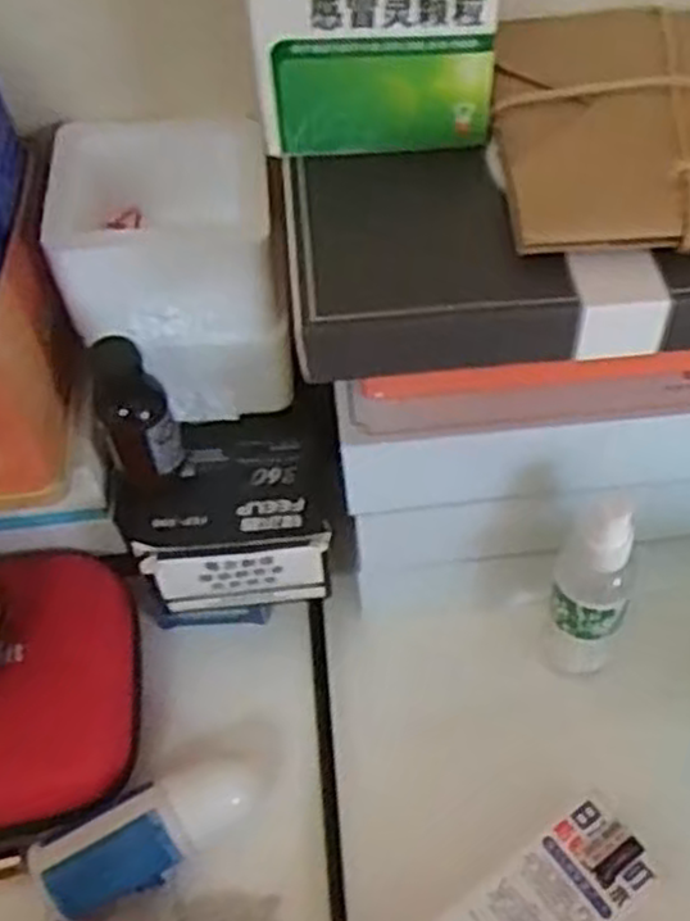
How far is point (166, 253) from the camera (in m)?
0.388
